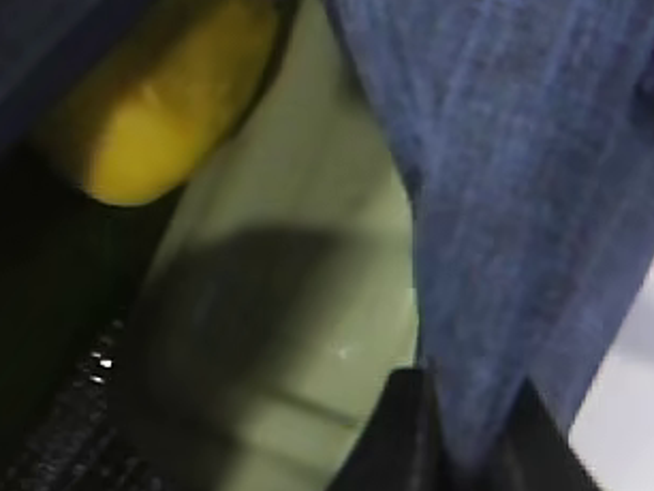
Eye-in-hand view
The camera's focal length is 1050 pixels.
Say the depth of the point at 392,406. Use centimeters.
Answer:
10.5 cm
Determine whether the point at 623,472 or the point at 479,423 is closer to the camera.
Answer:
the point at 479,423
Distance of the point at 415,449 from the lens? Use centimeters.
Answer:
9.5 cm
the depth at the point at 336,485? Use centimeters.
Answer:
9.2 cm
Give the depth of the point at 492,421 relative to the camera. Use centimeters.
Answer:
9.9 cm
